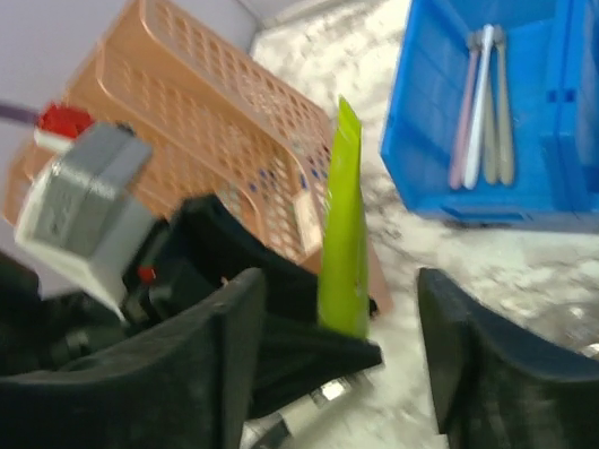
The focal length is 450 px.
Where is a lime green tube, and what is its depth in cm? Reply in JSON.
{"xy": [343, 298], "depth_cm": 22.2}
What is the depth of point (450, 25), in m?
0.468
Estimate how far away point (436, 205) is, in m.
0.412
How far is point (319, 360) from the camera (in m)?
0.228
